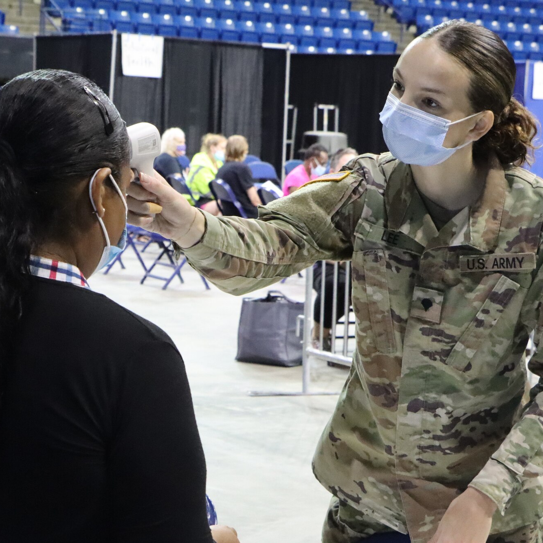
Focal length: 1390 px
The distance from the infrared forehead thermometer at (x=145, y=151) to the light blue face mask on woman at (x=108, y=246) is 0.8 ft.
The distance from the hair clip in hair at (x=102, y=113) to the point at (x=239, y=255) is 1.5 ft.
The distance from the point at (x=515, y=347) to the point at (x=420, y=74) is 1.4 ft.
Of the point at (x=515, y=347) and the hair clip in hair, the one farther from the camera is the point at (x=515, y=347).
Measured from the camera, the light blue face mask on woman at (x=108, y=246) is 5.7 ft away.
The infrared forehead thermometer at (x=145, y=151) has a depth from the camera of 6.4 ft.
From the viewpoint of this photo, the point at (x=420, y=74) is 6.7 ft away.
